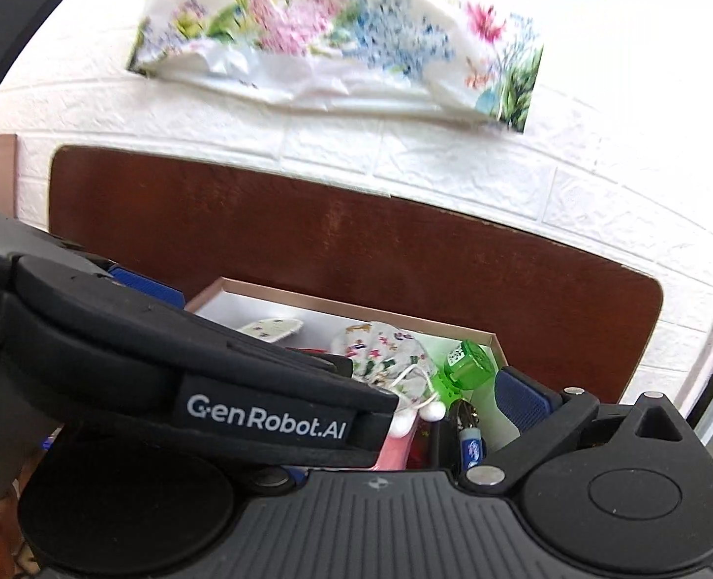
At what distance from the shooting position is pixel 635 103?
0.306m

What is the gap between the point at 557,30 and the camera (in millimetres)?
292

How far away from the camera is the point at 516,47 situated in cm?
27.5

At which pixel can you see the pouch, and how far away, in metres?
(383,351), 0.256 metres

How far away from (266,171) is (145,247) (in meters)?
0.185

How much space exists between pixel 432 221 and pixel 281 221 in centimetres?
15.2

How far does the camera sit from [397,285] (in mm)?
372

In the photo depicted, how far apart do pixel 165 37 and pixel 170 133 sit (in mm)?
119

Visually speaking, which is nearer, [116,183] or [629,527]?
[629,527]

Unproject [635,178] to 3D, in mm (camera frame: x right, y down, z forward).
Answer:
(338, -135, 338)

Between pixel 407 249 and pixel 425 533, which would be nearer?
pixel 425 533

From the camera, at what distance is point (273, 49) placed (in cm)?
30.9

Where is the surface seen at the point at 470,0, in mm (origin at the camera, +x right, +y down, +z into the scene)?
(101, -267, 250)

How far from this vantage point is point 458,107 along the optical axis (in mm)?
301

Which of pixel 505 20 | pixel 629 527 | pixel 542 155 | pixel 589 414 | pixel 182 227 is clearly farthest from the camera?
pixel 182 227

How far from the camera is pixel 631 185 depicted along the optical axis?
342 mm

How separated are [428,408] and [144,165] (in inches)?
15.67

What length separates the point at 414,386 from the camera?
0.804ft
